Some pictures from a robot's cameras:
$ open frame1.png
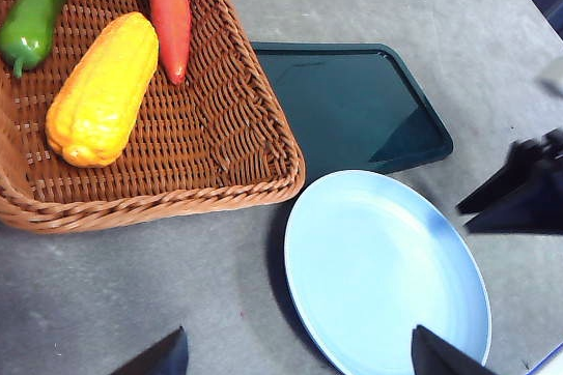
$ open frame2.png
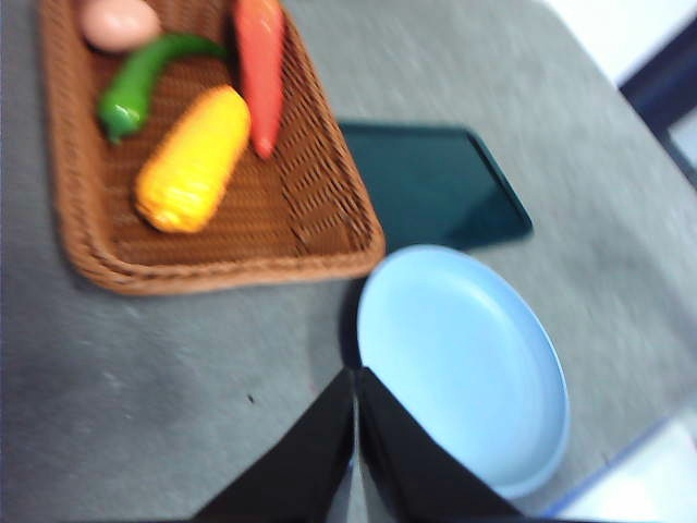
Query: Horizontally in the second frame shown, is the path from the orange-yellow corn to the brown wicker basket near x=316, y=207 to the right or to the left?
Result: right
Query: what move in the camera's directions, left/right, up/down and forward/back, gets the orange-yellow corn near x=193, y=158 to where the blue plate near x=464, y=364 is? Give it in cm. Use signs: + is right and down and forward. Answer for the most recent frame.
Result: 19.4, 15.2, 9.8
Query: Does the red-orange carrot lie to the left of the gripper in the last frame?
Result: yep
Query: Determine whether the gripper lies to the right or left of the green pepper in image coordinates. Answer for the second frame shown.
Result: right
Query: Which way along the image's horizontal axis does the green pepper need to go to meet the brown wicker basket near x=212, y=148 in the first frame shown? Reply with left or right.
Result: right
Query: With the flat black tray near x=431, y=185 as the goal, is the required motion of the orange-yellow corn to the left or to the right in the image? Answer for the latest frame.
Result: right
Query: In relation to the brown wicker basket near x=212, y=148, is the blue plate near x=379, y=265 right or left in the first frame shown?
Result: right
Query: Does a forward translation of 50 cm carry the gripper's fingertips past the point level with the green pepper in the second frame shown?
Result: yep
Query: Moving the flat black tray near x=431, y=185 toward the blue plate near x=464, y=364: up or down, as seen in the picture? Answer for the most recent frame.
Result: down
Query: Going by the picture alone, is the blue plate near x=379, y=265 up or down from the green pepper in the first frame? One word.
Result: down
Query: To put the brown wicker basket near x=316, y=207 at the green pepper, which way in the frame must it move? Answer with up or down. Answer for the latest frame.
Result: up
